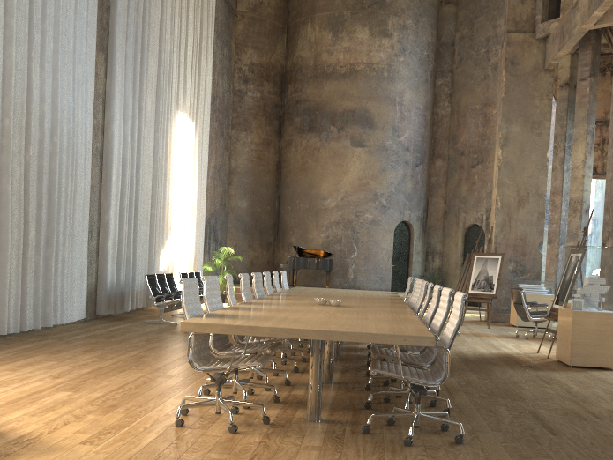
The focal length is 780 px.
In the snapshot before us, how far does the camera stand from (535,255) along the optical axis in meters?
17.6

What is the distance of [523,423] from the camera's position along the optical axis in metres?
6.01

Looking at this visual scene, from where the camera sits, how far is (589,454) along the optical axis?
5084 millimetres

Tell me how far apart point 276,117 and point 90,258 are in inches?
562

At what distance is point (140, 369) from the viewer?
772 centimetres

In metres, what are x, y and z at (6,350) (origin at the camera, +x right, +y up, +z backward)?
(-3.42, -1.37, -8.65)

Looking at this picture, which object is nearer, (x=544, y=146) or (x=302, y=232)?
(x=544, y=146)

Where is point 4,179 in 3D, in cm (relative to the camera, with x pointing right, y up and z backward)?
(-369, 62, -943)

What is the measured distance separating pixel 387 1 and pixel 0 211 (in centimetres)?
1791

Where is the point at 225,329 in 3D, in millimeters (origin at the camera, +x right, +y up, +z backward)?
(-514, -628, -4855)

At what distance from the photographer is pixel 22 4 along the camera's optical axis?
391 inches

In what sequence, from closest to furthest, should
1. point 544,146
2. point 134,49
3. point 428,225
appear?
point 134,49 → point 544,146 → point 428,225

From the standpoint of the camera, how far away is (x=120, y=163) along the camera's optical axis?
1368 centimetres

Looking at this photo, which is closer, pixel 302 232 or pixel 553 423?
pixel 553 423

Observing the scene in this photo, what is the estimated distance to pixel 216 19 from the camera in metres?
22.2

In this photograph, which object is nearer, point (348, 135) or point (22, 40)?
point (22, 40)

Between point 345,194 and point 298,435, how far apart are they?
19.5 meters

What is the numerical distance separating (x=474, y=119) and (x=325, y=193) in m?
5.28

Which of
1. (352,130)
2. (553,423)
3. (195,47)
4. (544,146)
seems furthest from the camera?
(352,130)

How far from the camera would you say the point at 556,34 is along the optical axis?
16812mm

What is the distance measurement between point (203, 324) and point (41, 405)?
1.72m

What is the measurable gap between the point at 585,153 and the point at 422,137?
9135 mm

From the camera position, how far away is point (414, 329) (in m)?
5.22
